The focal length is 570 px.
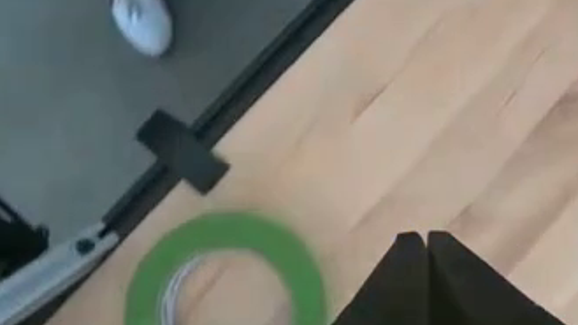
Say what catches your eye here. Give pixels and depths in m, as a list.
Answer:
- green tape roll (223, 292): 0.374 m

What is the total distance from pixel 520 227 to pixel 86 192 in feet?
3.217

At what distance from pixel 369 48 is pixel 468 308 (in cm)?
32.7

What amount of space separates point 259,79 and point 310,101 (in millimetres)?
37

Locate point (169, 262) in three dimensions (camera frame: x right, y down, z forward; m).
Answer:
(-0.070, 0.061, 0.357)

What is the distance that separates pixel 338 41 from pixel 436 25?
6.9 cm

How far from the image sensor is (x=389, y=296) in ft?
0.248

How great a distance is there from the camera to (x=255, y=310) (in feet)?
1.217

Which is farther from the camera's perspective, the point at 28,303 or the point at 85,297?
the point at 85,297

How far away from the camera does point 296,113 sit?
38.2cm

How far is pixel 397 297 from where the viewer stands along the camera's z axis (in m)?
0.075

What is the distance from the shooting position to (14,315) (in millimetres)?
339

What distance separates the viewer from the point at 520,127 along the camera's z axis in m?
0.367

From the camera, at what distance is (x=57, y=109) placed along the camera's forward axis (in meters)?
1.211

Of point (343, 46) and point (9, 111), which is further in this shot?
point (9, 111)

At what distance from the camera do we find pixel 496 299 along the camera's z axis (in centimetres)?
7.3

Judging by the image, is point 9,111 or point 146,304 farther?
point 9,111

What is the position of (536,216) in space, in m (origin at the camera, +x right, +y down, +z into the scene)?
(0.165, 0.036, 0.360)
